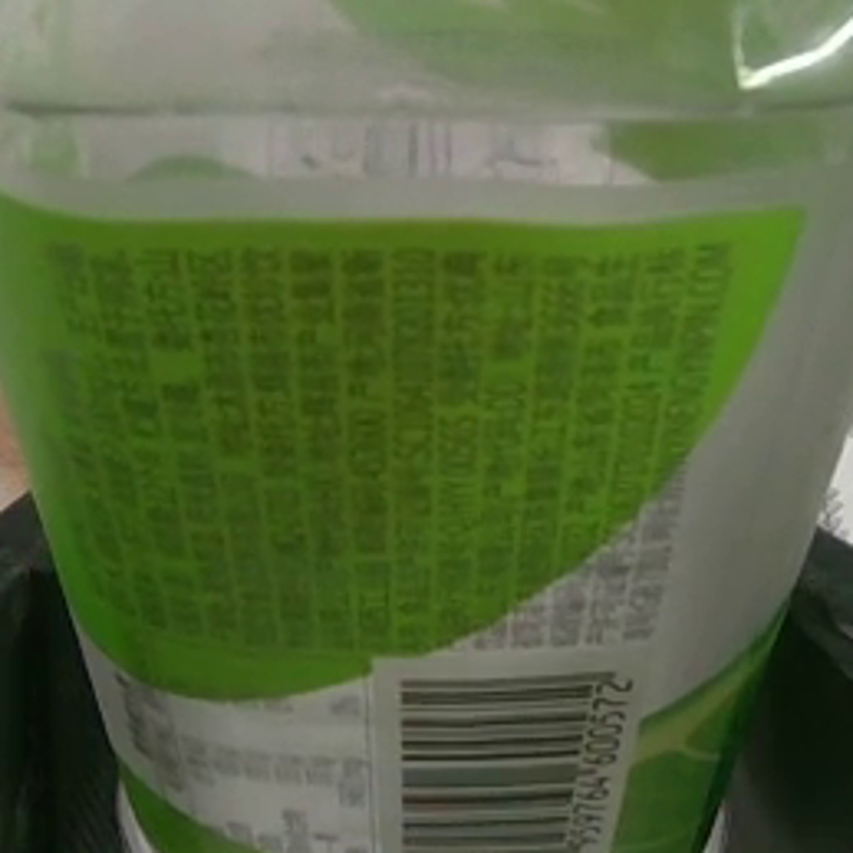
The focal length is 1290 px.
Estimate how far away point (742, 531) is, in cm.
7.7
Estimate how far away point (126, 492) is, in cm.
7.2
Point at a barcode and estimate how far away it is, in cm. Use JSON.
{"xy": [512, 765], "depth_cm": 8.9}
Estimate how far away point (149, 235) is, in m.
0.060
